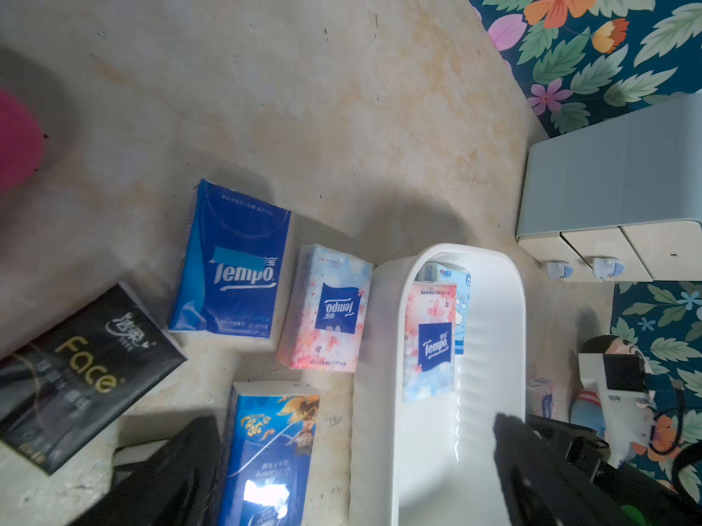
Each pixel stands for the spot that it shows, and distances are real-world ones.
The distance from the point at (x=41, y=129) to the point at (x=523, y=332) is 0.347 m.
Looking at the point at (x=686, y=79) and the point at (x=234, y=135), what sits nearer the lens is the point at (x=234, y=135).
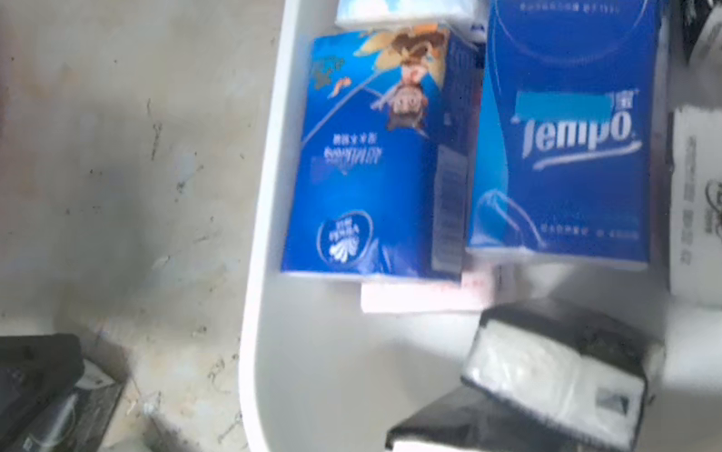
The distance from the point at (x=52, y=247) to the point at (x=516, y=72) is 0.259 m.
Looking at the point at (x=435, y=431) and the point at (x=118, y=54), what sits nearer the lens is the point at (x=435, y=431).
